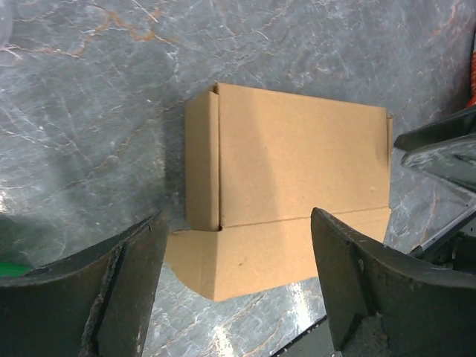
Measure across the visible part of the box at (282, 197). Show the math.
Actual size: about 13.8 cm
Endpoints: (270, 287), (296, 95)
Size in pixels = sqrt((296 - 270)^2 + (287 - 95)^2) = 194 px
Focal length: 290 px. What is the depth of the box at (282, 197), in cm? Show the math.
Distance from the camera = focal length * actual size / size in pixels = 290 * 13.8 / 194 = 20.6 cm
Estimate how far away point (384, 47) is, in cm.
33.8
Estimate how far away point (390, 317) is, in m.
0.070
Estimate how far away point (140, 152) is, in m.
0.207
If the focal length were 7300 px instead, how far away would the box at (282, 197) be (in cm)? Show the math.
Distance from the camera = focal length * actual size / size in pixels = 7300 * 13.8 / 194 = 519.3 cm
